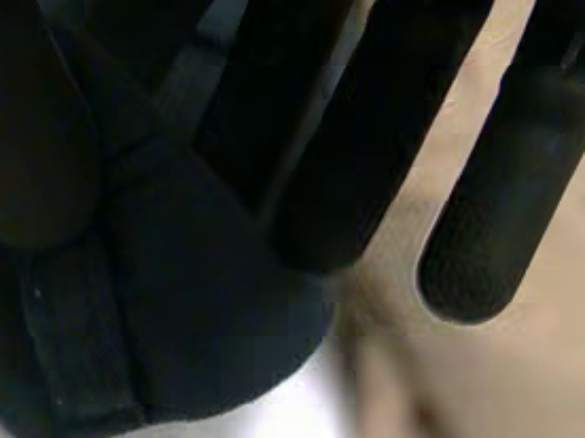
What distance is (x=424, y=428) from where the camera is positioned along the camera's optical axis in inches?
9.63

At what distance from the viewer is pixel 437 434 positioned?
0.803 ft

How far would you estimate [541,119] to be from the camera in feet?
0.409

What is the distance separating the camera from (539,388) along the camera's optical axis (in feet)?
0.759

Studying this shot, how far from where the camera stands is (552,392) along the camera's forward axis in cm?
23.2

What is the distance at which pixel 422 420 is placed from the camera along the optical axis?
244 mm

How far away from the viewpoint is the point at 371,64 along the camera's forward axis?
0.134 m

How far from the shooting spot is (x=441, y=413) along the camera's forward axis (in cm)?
23.8

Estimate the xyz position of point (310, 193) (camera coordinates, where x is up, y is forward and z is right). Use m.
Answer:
(0.004, 0.134, 0.003)

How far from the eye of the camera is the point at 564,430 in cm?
23.4
